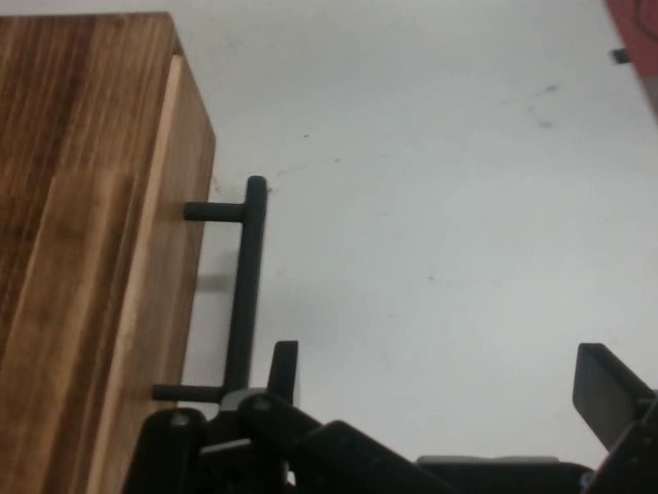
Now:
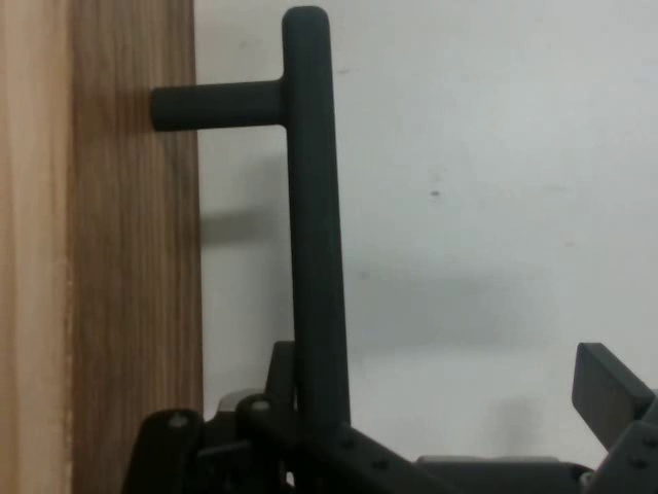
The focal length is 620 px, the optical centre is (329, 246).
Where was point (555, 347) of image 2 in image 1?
[495, 357]
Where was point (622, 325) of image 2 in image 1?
[531, 349]
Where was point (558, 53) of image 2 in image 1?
[501, 212]
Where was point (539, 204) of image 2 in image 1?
[488, 284]
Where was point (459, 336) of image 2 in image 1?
[443, 347]
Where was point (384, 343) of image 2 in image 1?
[402, 347]
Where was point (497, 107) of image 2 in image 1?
[468, 235]
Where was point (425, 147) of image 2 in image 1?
[430, 251]
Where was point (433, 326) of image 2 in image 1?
[429, 341]
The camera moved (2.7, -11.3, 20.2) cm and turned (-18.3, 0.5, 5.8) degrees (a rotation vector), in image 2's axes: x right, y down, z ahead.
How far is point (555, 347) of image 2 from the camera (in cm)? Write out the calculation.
Same point in image 1: (495, 357)
Lens distortion: small
Corrected for the turn = (495, 357) rotated by (18.3, -0.5, -5.8) degrees = (489, 140)
Disparity in y = 140 − 347 = -207 px
Pixels from centre = 140 − 246 = -106 px
Depth = (focal length × move down − pixels from centre × move ahead) ÷ disparity = (620 × (-11.3) − (-106) × 20.2) ÷ (-207) = (-7006 − (-2141.2)) ÷ (-207) = -4864.8 ÷ (-207) = 23.5 cm
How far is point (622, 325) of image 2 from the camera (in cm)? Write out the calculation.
Same point in image 1: (531, 349)
Lens distortion: small
Corrected for the turn = (531, 349) rotated by (18.3, -0.5, -5.8) degrees = (525, 129)
Disparity in y = 129 − 325 = -196 px
Pixels from centre = 129 − 246 = -117 px
Depth = (focal length × move down − pixels from centre × move ahead) ÷ disparity = (620 × (-11.3) − (-117) × 20.2) ÷ (-196) = (-7006 − (-2363.4)) ÷ (-196) = -4642.6 ÷ (-196) = 23.7 cm
